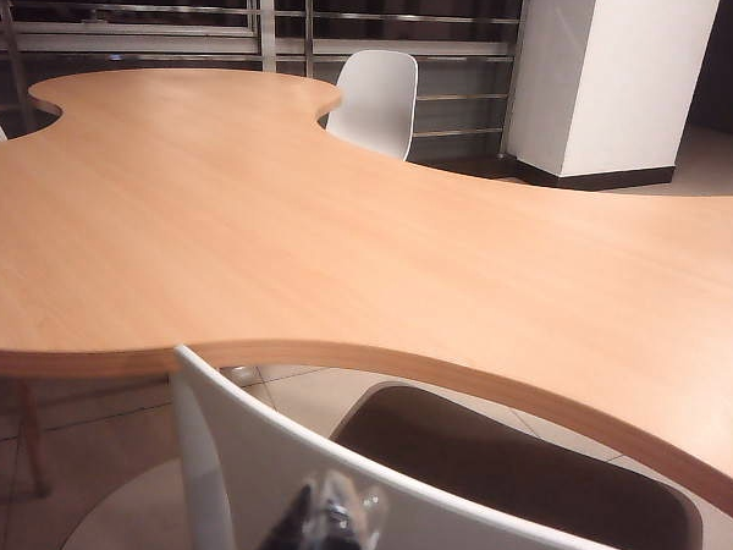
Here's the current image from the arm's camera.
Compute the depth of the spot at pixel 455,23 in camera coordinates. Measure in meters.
3.158 meters
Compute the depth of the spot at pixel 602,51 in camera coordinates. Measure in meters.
2.981 meters
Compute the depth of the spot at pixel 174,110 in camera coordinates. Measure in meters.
1.208 meters
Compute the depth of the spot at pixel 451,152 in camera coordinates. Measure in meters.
3.500 meters
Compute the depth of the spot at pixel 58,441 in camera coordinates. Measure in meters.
1.367 meters
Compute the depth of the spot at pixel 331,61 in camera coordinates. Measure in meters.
2.974 meters
